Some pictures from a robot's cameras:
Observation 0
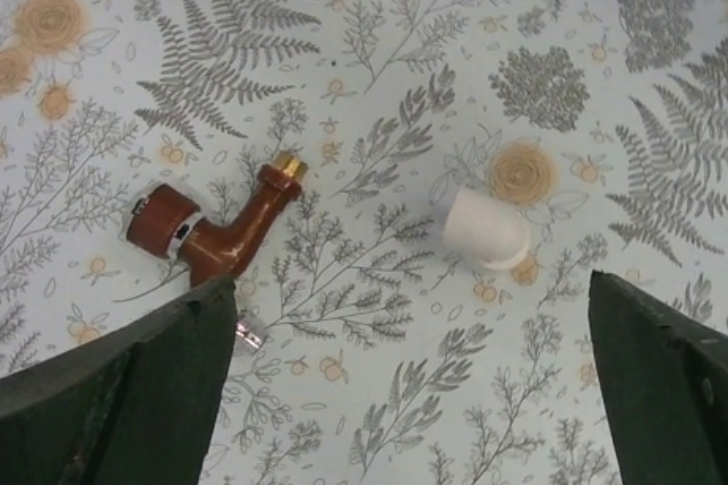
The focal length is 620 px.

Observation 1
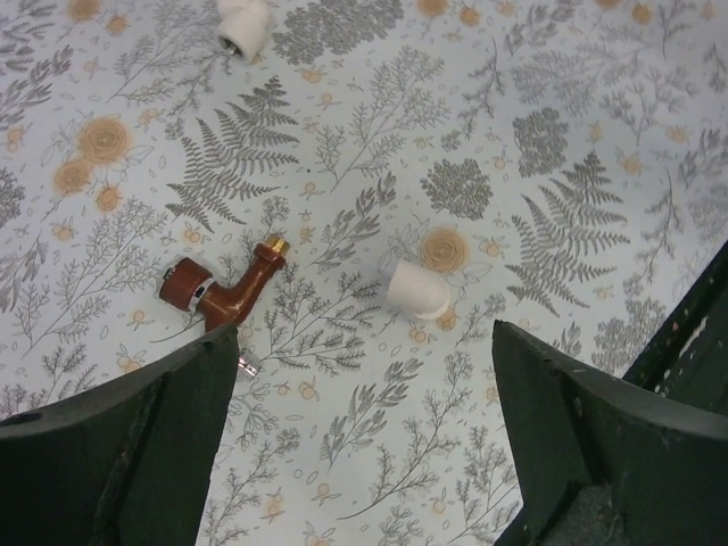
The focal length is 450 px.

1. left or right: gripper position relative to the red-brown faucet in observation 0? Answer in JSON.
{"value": "right"}
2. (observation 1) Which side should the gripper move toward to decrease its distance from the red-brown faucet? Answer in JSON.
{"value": "left"}
